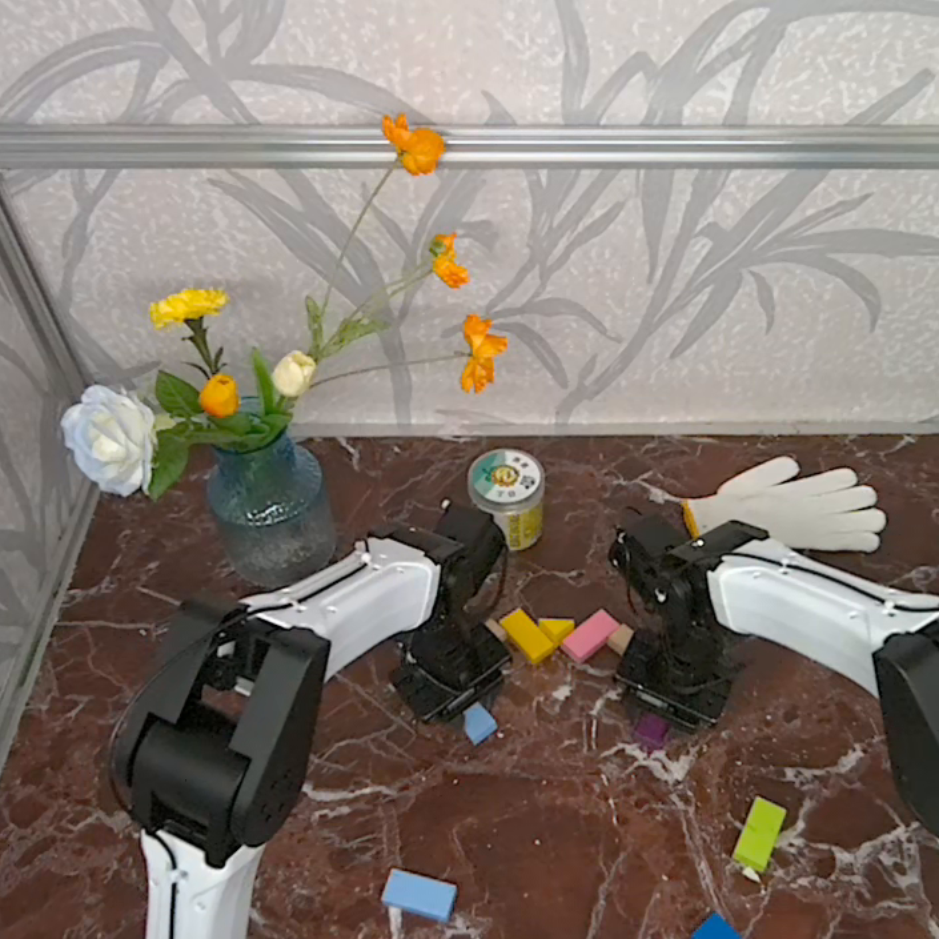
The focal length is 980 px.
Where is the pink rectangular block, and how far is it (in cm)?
(597, 630), 103.7 cm
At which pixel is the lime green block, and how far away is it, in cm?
(761, 829), 89.7 cm
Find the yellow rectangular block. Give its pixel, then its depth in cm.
(529, 634), 103.5 cm
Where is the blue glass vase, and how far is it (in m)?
(269, 506), 1.000 m
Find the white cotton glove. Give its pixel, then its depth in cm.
(830, 510), 115.5 cm
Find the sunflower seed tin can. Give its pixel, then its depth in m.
(498, 484), 1.070 m
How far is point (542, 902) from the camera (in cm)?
87.0
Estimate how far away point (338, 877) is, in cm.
88.2
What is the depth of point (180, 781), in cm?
55.3
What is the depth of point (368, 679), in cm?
100.9
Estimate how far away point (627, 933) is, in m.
0.85
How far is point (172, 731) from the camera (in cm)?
56.2
